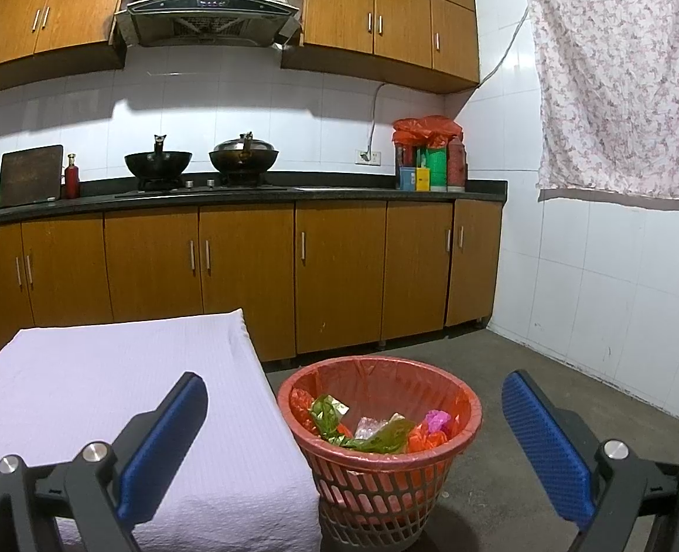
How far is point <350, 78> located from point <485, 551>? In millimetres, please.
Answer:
2268 mm
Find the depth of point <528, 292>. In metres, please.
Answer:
1.701 m
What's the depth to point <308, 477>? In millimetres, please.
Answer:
322 mm
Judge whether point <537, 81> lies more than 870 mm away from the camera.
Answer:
yes
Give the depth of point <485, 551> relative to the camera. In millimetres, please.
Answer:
605 mm
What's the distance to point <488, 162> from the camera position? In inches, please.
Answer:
74.4 in
